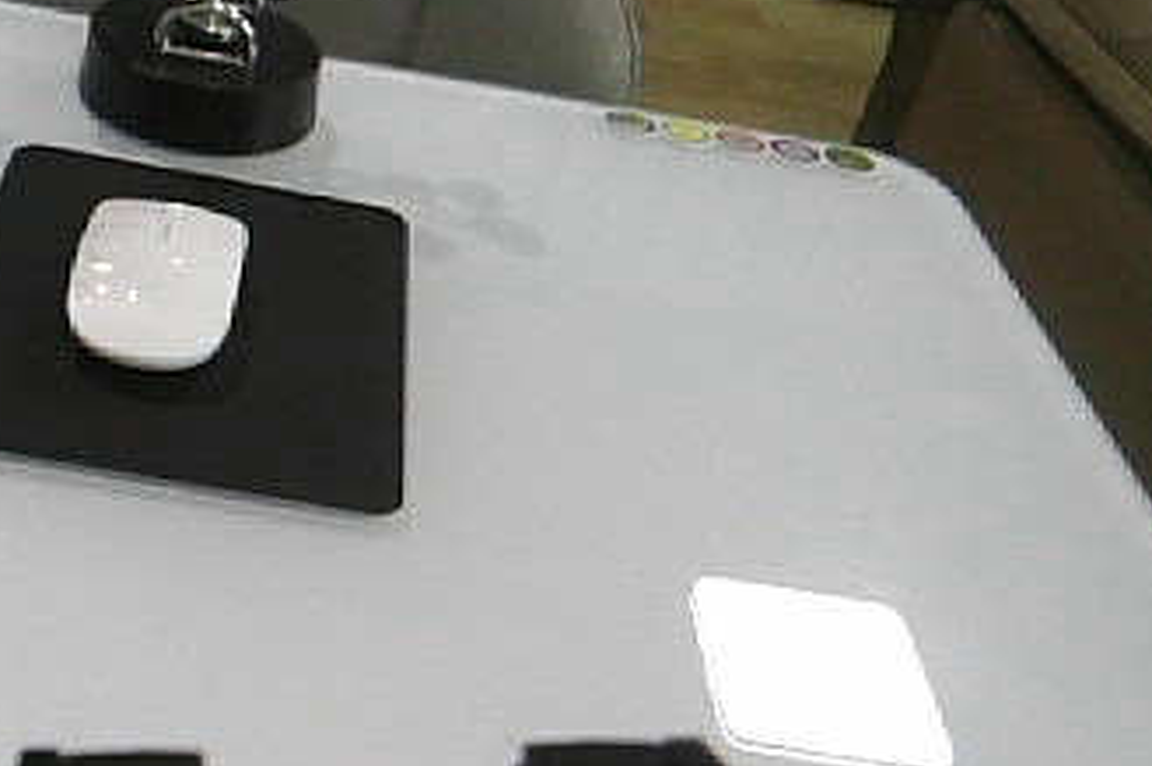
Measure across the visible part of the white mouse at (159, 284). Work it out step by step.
Physical span ≈ 5.7 cm
Endpoints: (75, 268), (237, 300)
Span in pixels = √((237 - 75)² + (300 - 268)²) = 165 px
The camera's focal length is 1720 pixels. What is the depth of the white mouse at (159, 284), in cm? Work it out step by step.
Depth = focal length · physical span / span in pixels = 1720 · 5.7 / 165 = 59.4 cm
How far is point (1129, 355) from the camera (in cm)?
128.8
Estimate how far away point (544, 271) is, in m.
0.708
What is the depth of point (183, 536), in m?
0.527
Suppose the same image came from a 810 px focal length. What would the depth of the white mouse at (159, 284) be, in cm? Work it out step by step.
Depth = focal length · physical span / span in pixels = 810 · 5.7 / 165 = 28.0 cm
